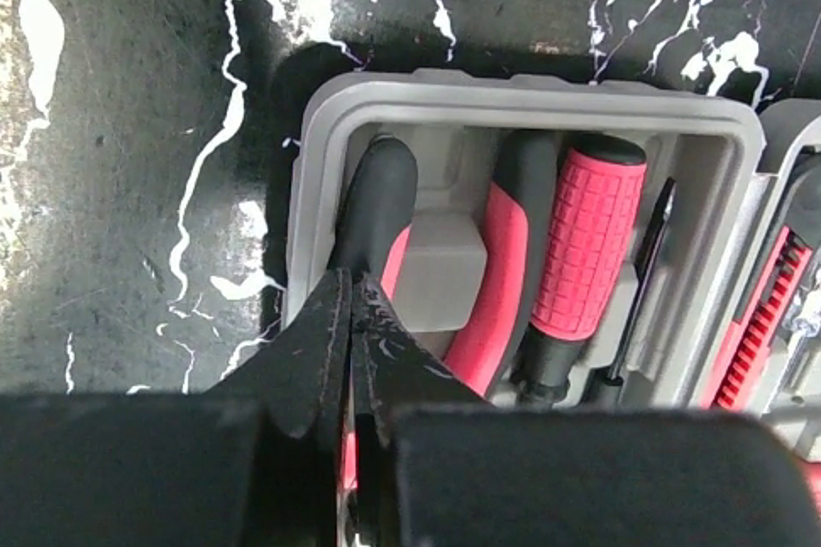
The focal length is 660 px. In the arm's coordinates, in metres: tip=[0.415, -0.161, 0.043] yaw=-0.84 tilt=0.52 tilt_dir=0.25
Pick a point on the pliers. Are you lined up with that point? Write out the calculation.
Pliers: at (491, 298)
Where the gripper would land: (319, 227)
Error right in the image ≈ 0.042 m
Error up in the image ≈ -0.015 m
Image right, in the arm's axes = (cos(yaw), sin(yaw)) = (cos(-0.84), sin(-0.84)) = (0.667, -0.745)
Image up, in the arm's axes = (-sin(yaw), cos(yaw)) = (0.745, 0.667)
Move = error right × image right + error up × image up = 0.042 × (0.667, -0.745) + (-0.015) × (0.745, 0.667) = (0.017, -0.041) m
Goal = tip + move = (0.415, -0.161) + (0.017, -0.041) = (0.432, -0.202) m
Length of the move = √(0.017² + (-0.041)²) = 0.044 m
Lined up (within 0.02 m)? 0.044 ≥ 0.02, so no
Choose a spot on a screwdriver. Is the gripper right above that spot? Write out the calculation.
Screwdriver: at (586, 237)
Where the gripper would land: (319, 227)
Error right in the image ≈ 0.065 m
Error up in the image ≈ 0.002 m
Image right, in the arm's axes = (cos(yaw), sin(yaw)) = (cos(-0.84), sin(-0.84)) = (0.667, -0.745)
Image up, in the arm's axes = (-sin(yaw), cos(yaw)) = (0.745, 0.667)
Move = error right × image right + error up × image up = 0.065 × (0.667, -0.745) + 0.002 × (0.745, 0.667) = (0.045, -0.047) m
Goal = tip + move = (0.415, -0.161) + (0.045, -0.047) = (0.460, -0.208) m
Length of the move = √(0.045² + (-0.047)²) = 0.065 m
Lined up (within 0.02 m)? 0.065 ≥ 0.02, so no
